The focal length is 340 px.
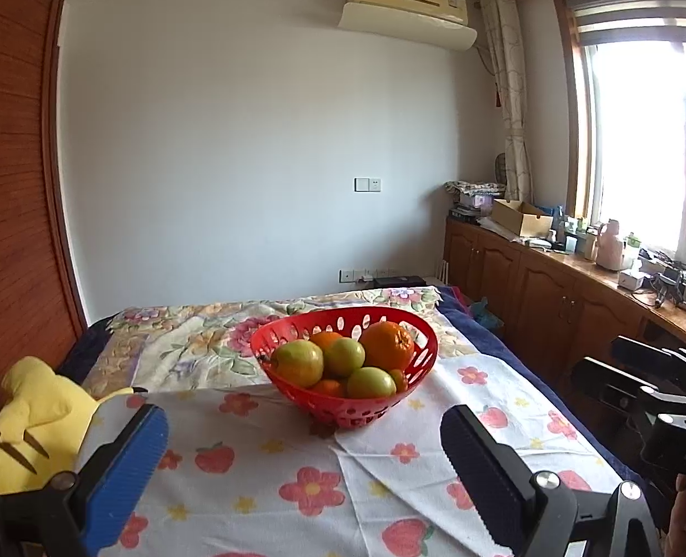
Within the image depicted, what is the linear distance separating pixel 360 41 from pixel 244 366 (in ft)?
6.43

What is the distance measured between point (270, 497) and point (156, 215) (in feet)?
6.36

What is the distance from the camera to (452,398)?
0.46 m

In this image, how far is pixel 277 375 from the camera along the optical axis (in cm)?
34.3

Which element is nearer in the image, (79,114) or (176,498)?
(176,498)

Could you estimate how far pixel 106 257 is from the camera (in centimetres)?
179.2

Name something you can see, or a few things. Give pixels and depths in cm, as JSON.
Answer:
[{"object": "flowered cloth", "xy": [309, 499], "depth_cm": 29.7}, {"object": "red basket", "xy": [344, 382], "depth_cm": 39.4}]

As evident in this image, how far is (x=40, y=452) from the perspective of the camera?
1.129 feet

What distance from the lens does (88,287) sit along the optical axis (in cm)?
180.9

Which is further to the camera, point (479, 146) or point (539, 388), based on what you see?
point (479, 146)

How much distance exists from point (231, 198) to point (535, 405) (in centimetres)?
186.9

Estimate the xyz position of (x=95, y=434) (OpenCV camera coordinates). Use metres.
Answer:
(-0.326, 0.202, 0.328)

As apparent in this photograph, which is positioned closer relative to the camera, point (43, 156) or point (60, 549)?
point (60, 549)

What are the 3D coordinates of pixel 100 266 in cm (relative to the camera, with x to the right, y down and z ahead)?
(-154.7, -11.8, 179.2)

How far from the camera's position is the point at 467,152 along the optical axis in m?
2.14

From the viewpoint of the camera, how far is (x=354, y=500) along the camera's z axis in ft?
0.98

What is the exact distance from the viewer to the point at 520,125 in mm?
1745

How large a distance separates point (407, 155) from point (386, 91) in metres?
0.43
